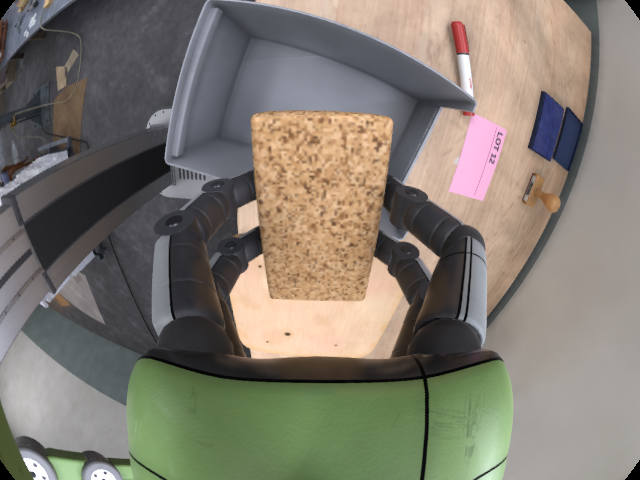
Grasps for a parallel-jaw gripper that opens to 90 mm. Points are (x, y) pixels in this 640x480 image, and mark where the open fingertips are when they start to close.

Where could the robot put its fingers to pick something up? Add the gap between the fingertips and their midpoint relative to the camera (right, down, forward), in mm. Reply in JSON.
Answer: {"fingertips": [[545, 180], [546, 214]], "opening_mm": 71, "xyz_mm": [385, -71, 260]}

